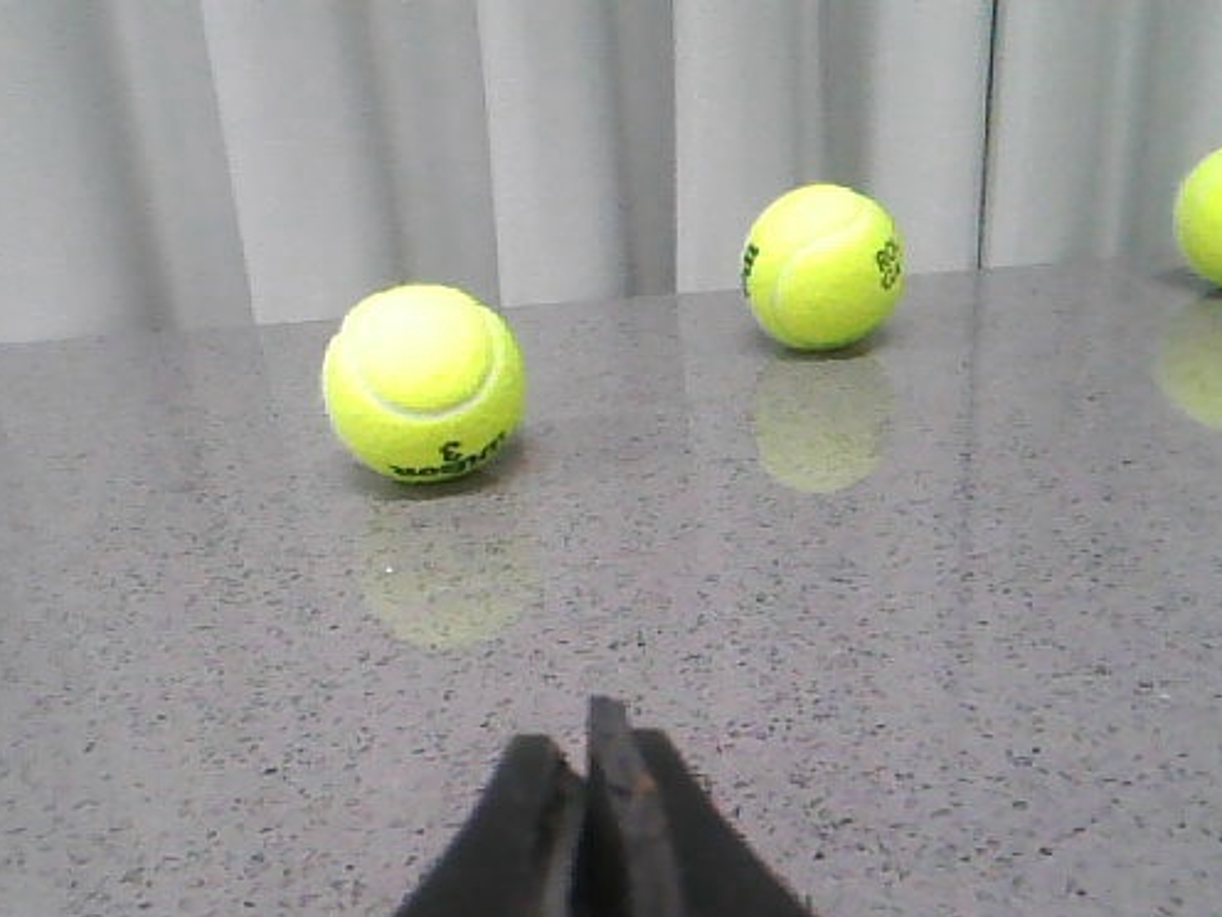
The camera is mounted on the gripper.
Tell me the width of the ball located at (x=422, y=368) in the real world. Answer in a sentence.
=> It measures about 6.6cm.
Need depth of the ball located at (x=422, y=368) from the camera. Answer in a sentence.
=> Its depth is about 38.8cm.
